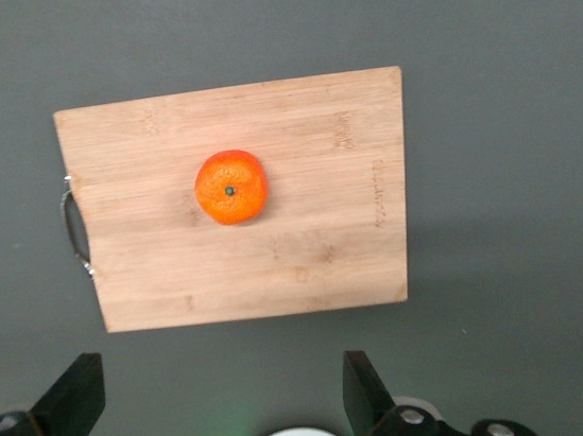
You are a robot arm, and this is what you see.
Which would more easily pass through a narrow gap, the orange at pixel [232, 187] or the board at pixel [324, 249]?
The orange
If only a small patch of counter is free, is the orange at pixel [232, 187] the worse one to put there rather than the board at pixel [324, 249]?
No
